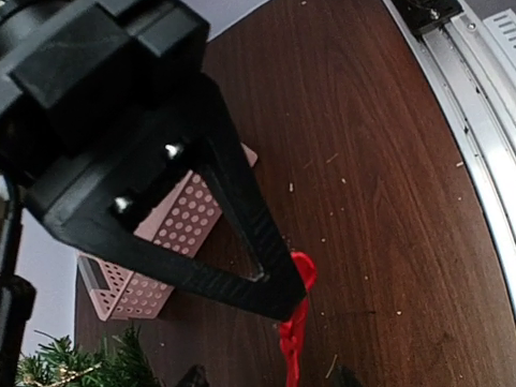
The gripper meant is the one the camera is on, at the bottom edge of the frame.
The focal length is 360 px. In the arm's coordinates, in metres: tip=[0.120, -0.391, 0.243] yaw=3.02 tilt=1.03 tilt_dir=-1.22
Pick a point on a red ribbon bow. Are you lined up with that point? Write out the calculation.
Red ribbon bow: pixel (289, 341)
Going straight down, the gripper lands at: (434, 356)
Error right in the picture ≈ -0.013 m
Error up in the picture ≈ 0.014 m
Picture right, in the arm's axes = (cos(yaw), sin(yaw)) = (cos(3.02), sin(3.02)) = (-0.993, 0.121)
Picture up, in the arm's axes = (-sin(yaw), cos(yaw)) = (-0.121, -0.993)
Move = error right × picture right + error up × picture up = -0.013 × (-0.993, 0.121) + 0.014 × (-0.121, -0.993) = (0.011, -0.015) m
Target = tip + move = (0.120, -0.391) + (0.011, -0.015) = (0.131, -0.406) m
Distance to move = √(0.011² + (-0.015)²) = 0.019 m
Lined up (within 0.02 m)? 0.019 < 0.02, so yes
